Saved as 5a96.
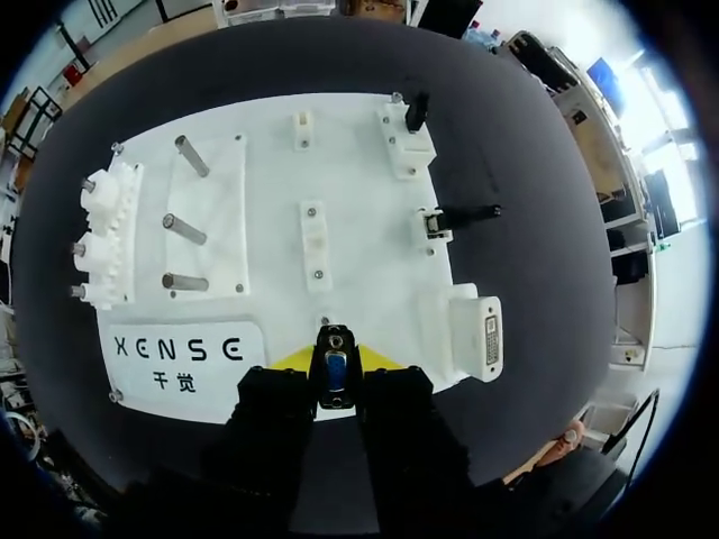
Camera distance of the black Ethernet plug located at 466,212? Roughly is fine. 11 centimeters
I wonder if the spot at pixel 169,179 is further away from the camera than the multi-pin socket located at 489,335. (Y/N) Y
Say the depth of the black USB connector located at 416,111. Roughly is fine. 13 centimeters
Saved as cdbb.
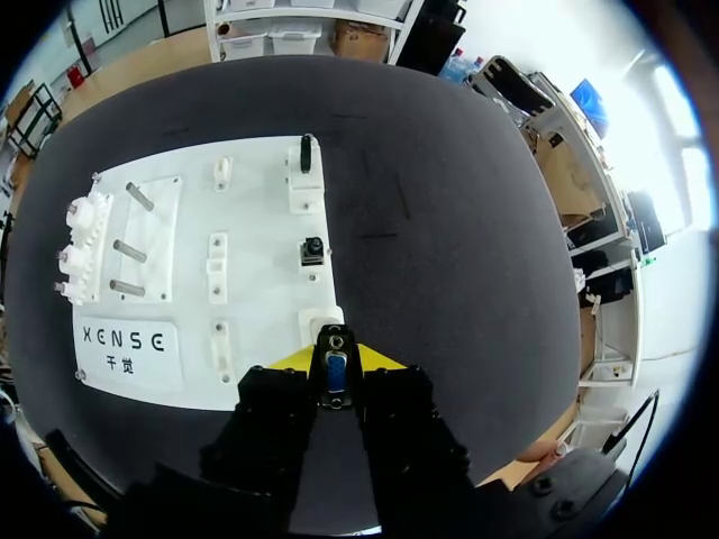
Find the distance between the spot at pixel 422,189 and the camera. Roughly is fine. 25 centimeters
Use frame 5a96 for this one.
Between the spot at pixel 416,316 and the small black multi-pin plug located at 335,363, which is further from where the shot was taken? the spot at pixel 416,316
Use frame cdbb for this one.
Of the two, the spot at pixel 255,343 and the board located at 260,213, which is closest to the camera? the spot at pixel 255,343
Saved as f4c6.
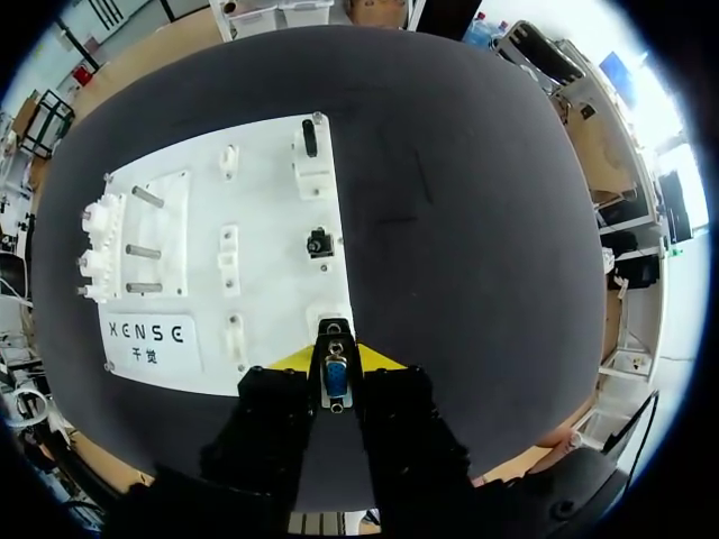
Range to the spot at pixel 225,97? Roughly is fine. 20 centimeters
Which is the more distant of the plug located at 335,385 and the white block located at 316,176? the white block
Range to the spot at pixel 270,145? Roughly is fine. 19 centimeters
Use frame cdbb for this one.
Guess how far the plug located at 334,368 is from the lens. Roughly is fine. 10 centimeters
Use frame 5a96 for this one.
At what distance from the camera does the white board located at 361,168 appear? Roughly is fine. 16 centimeters
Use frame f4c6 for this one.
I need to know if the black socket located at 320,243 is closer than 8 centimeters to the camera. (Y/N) N
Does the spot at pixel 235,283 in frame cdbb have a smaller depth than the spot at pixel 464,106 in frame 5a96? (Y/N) Y
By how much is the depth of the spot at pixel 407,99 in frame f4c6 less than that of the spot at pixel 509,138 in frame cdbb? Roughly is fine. 12 centimeters
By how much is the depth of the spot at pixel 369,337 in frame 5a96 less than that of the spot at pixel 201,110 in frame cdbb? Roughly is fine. 7 centimeters
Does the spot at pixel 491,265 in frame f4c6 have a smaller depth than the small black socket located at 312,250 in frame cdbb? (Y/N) N
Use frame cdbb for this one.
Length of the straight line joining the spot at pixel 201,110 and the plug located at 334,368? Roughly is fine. 32 centimeters
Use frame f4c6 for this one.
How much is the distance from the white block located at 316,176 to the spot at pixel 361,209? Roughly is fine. 5 centimeters
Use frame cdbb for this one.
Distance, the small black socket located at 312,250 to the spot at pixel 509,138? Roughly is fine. 45 centimeters
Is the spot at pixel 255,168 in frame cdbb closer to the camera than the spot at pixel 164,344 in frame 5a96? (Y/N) N
